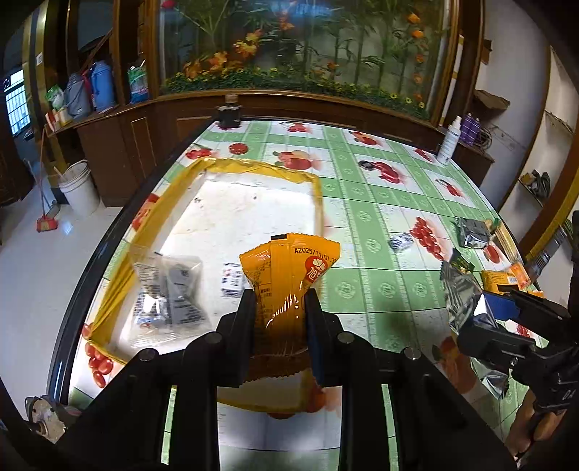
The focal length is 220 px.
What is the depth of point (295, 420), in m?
0.14
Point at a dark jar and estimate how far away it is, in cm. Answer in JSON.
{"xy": [228, 114], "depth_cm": 51.2}
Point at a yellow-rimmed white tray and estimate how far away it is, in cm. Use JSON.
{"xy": [253, 169], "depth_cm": 32.4}
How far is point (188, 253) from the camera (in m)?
0.25
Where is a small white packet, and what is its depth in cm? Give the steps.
Pixel: (232, 281)
Endpoints: (232, 297), (235, 263)
Size in the image = sqrt((235 - 232)**2 + (297 - 263)**2) = 34 px
True size ~ 3.5 cm
Depth = focal length * true size / size in the image = 220 * 3.5 / 34 = 22.6 cm
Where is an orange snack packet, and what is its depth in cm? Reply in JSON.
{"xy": [290, 268], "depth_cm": 11.0}
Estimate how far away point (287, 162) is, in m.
0.41
